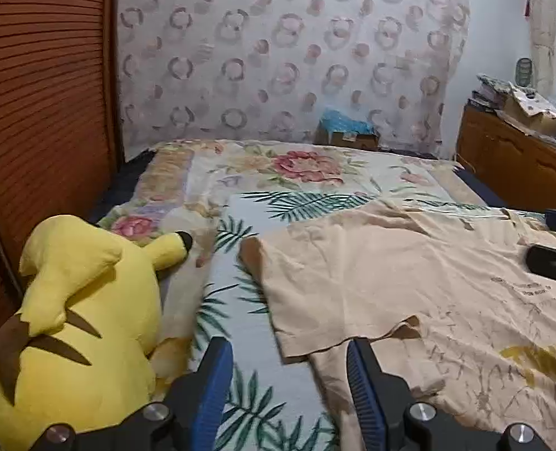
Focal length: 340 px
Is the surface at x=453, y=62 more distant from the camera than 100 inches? No.
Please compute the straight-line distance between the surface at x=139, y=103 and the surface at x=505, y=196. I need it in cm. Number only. 230
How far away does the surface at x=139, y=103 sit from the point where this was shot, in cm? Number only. 194
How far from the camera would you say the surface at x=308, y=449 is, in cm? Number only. 17
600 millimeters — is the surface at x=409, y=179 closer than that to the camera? No.
